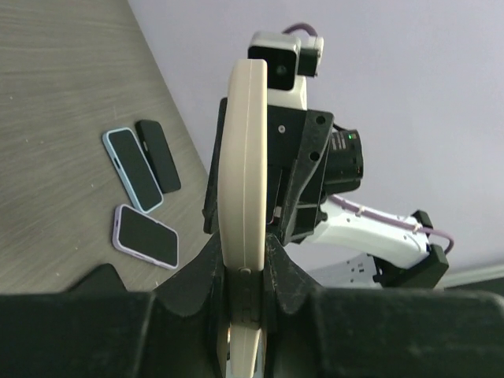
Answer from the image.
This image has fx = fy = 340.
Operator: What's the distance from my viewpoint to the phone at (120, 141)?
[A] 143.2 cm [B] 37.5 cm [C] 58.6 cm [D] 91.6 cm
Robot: C
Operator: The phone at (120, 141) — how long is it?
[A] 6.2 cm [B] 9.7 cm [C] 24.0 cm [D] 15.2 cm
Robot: D
